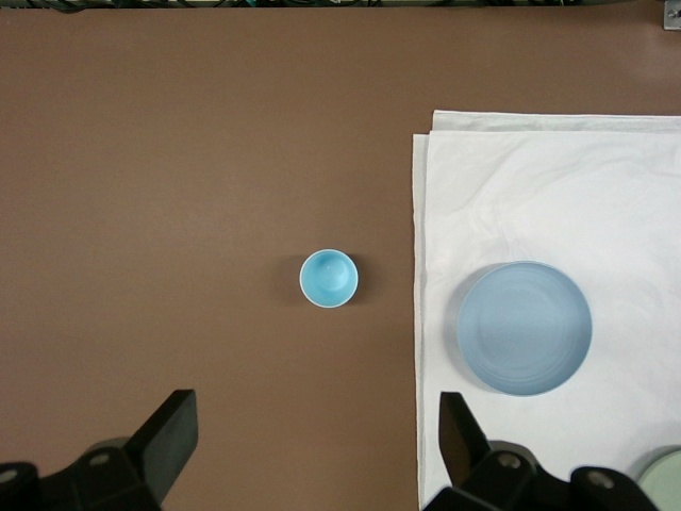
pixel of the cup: [329, 278]
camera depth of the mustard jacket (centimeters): No mustard jacket in this image.
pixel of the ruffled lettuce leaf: Not in this picture.
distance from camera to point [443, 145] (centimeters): 61.2
